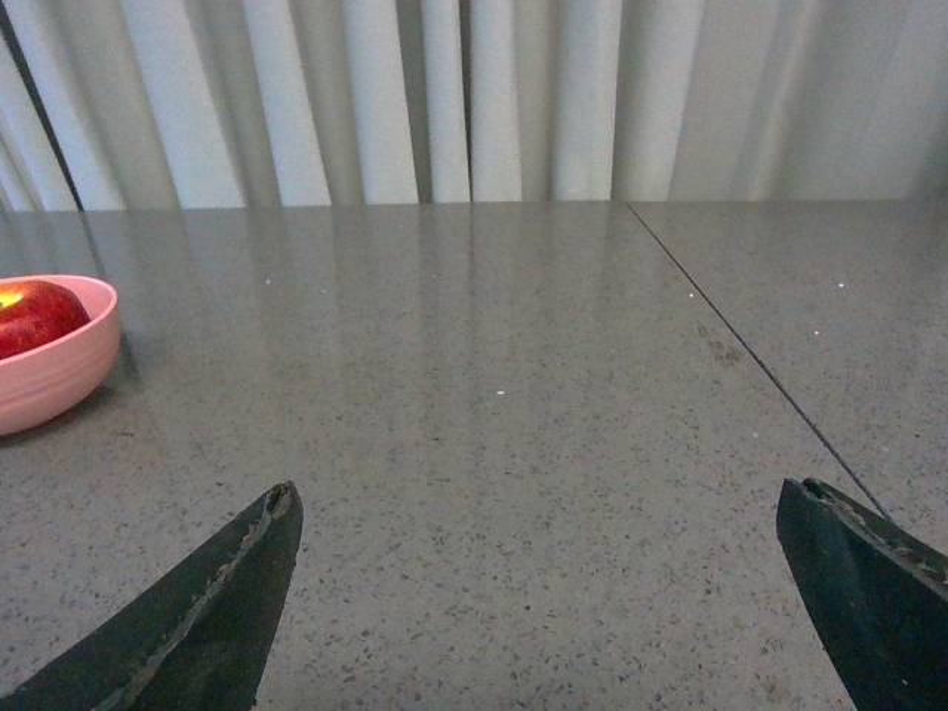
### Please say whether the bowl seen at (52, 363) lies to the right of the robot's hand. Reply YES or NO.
NO

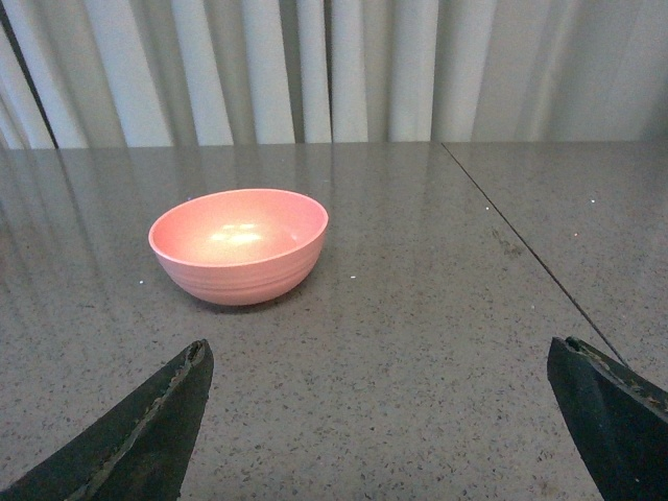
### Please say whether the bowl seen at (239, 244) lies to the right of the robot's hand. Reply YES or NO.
NO

